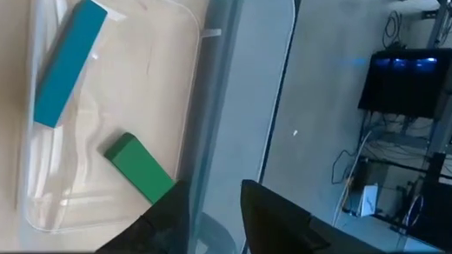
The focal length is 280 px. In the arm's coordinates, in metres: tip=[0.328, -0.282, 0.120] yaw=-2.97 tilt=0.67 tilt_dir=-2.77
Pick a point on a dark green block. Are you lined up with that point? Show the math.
Dark green block: pixel (128, 155)
Spot straight below the gripper: (97, 143)
Offset right in the image ≈ 0.013 m
Offset up in the image ≈ -0.007 m
Image right, in the arm's axes = (cos(yaw), sin(yaw)) = (cos(-2.97), sin(-2.97)) = (-0.985, -0.171)
Image up, in the arm's axes = (-sin(yaw), cos(yaw)) = (0.171, -0.985)
Move = offset right × image right + offset up × image up = 0.013 × (-0.985, -0.171) + (-0.007) × (0.171, -0.985) = (-0.014, 0.005) m
Target = tip + move = (0.328, -0.282) + (-0.014, 0.005) = (0.314, -0.277) m
Distance to move = √((-0.014)² + 0.005²) = 0.015 m
Lined up (within 0.02 m)? 0.015 < 0.02, so yes
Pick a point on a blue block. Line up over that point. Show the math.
Blue block: pixel (74, 46)
Spot straight below the gripper: (97, 143)
Offset right in the image ≈ -0.021 m
Offset up in the image ≈ 0.061 m
Image right, in the arm's axes = (cos(yaw), sin(yaw)) = (cos(-2.97), sin(-2.97)) = (-0.985, -0.171)
Image up, in the arm's axes = (-sin(yaw), cos(yaw)) = (0.171, -0.985)
Move = offset right × image right + offset up × image up = -0.021 × (-0.985, -0.171) + 0.061 × (0.171, -0.985) = (0.031, -0.056) m
Target = tip + move = (0.328, -0.282) + (0.031, -0.056) = (0.359, -0.338) m
Distance to move = √(0.031² + (-0.056)²) = 0.064 m
Lined up before the move (within 0.02 m)? 0.064 ≥ 0.02, so no
